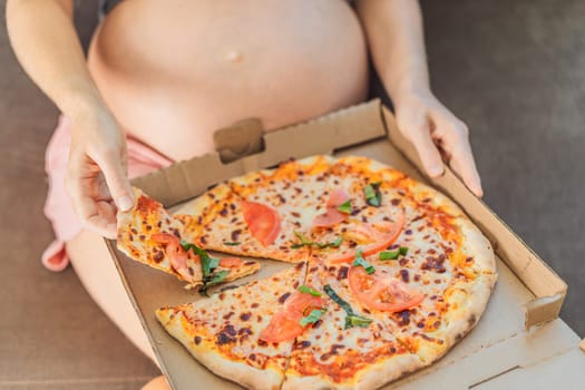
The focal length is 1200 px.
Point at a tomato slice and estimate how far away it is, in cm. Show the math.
Position in the image: (377, 244)
Edges: (333, 263), (405, 221)
Size in the image = √((405 − 333)² + (263 − 221)²) = 83 px
Actual size ≈ 6.0 cm
Distance = focal length × actual size / size in the image = 1200 × 6.0 / 83 = 86.7 cm
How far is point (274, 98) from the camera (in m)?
0.946
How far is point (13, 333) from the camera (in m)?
0.900
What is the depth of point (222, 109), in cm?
93.3
